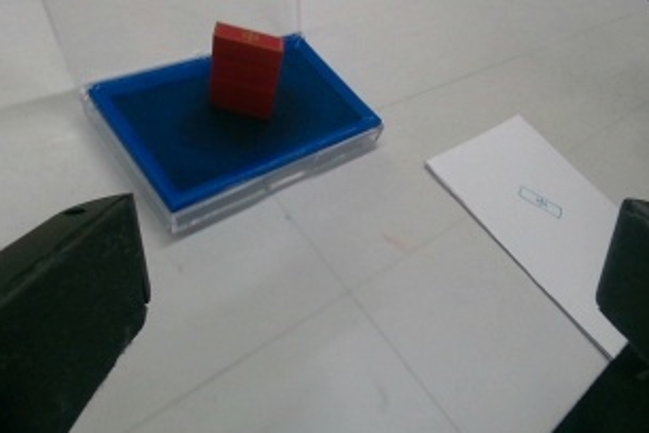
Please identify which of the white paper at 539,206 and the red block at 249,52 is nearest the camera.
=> The red block, I think.
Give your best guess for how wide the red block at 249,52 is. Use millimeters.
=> Looks like 32 millimeters.
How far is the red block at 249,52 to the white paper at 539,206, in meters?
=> About 0.195 meters, straight-line.
